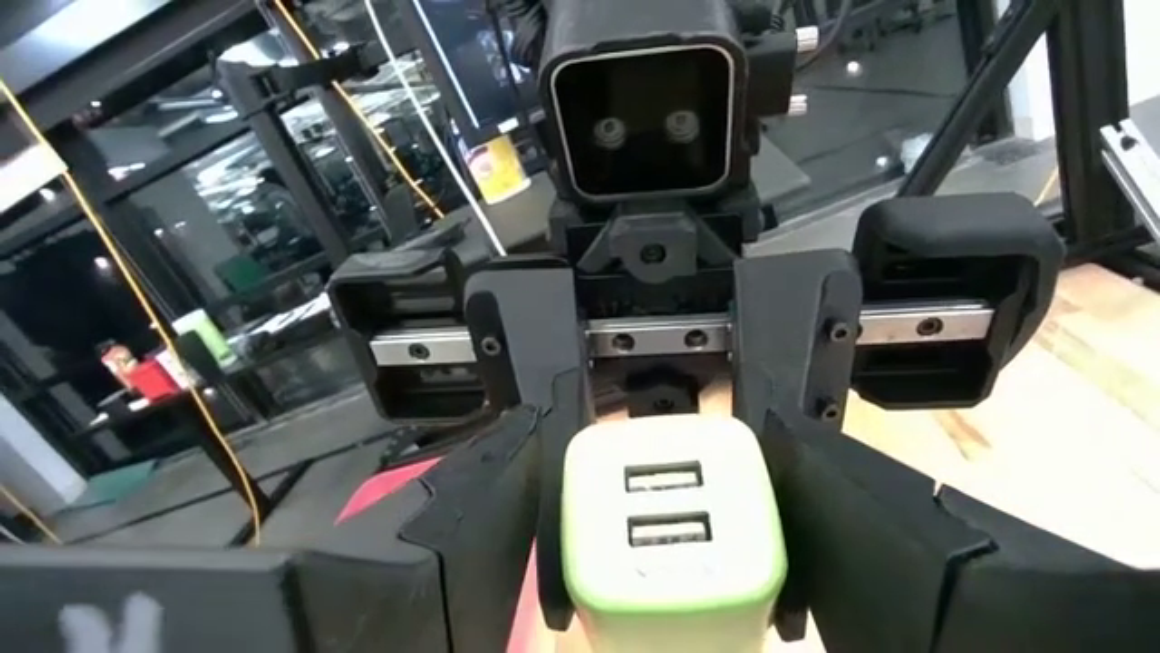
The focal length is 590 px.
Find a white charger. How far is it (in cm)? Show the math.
Pixel: (671, 525)
Opposite edges: (562, 534), (780, 534)
Span in the image = 780 - 562 = 218 px
True span ~ 3.2 cm
Depth = focal length * true span / span in the image = 590 * 3.2 / 218 = 8.7 cm
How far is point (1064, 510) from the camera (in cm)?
31.2
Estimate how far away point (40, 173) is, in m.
3.10
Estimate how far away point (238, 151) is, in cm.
314.7
